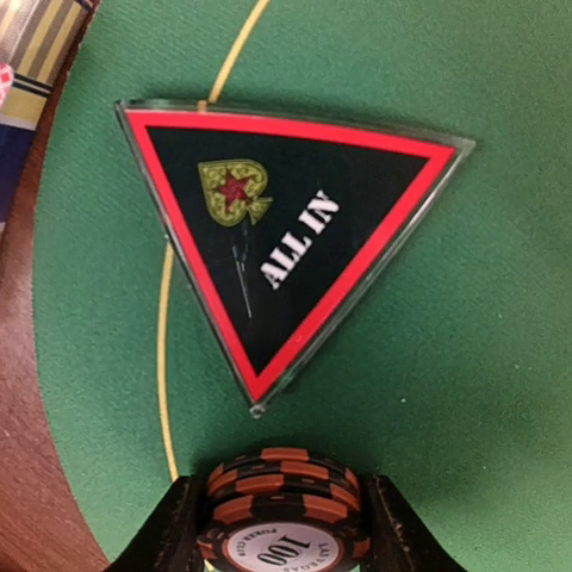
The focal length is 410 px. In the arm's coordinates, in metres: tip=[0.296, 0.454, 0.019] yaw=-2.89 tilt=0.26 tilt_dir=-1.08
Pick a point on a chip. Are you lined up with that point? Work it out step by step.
Chip: pixel (275, 482)
Going straight down, the gripper lands at: (281, 499)
Error right in the picture ≈ 0.000 m
Error up in the picture ≈ 0.015 m
Picture right, in the arm's axes = (cos(yaw), sin(yaw)) = (cos(-2.89), sin(-2.89)) = (-0.969, -0.249)
Picture up, in the arm's axes = (-sin(yaw), cos(yaw)) = (0.249, -0.969)
Move = error right × picture right + error up × picture up = 0.000 × (-0.969, -0.249) + 0.015 × (0.249, -0.969) = (0.004, -0.015) m
Target = tip + move = (0.296, 0.454) + (0.004, -0.015) = (0.300, 0.439) m
Distance to move = √(0.004² + (-0.015)²) = 0.016 m
Lined up (within 0.02 m)? 0.016 < 0.02, so yes
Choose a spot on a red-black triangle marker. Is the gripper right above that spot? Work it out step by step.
Red-black triangle marker: pixel (286, 211)
Going straight down, the gripper lands at: (281, 499)
Error right in the picture ≈ 0.002 m
Error up in the picture ≈ 0.070 m
Picture right, in the arm's axes = (cos(yaw), sin(yaw)) = (cos(-2.89), sin(-2.89)) = (-0.969, -0.249)
Picture up, in the arm's axes = (-sin(yaw), cos(yaw)) = (0.249, -0.969)
Move = error right × picture right + error up × picture up = 0.002 × (-0.969, -0.249) + 0.070 × (0.249, -0.969) = (0.015, -0.068) m
Target = tip + move = (0.296, 0.454) + (0.015, -0.068) = (0.311, 0.386) m
Distance to move = √(0.015² + (-0.068)²) = 0.070 m
Lined up (within 0.02 m)? 0.070 ≥ 0.02, so no
